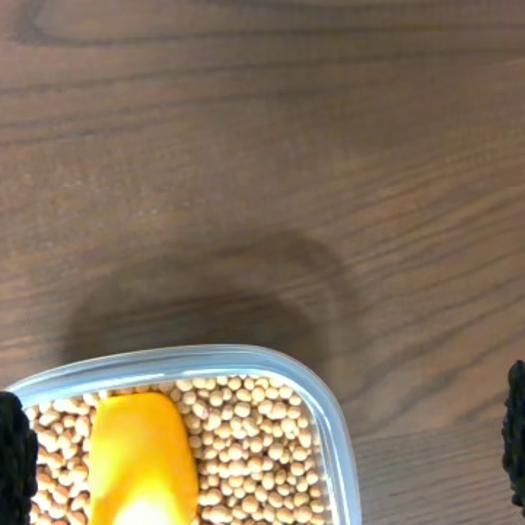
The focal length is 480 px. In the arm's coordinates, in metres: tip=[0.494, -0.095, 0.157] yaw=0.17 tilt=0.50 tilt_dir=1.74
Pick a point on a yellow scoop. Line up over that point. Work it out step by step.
Yellow scoop: at (143, 471)
Spot straight below the gripper: (254, 363)
Offset right in the image ≈ -0.042 m
Offset up in the image ≈ -0.039 m
Image right, in the arm's axes = (cos(yaw), sin(yaw)) = (cos(0.17), sin(0.17)) = (0.986, 0.169)
Image up, in the arm's axes = (-sin(yaw), cos(yaw)) = (-0.169, 0.986)
Move = offset right × image right + offset up × image up = -0.042 × (0.986, 0.169) + (-0.039) × (-0.169, 0.986) = (-0.035, -0.046) m
New position = tip + move = (0.494, -0.095) + (-0.035, -0.046) = (0.459, -0.141) m
Length of the move = √((-0.035)² + (-0.046)²) = 0.058 m
Lined up before the move (within 0.02 m)? 0.058 ≥ 0.02, so no
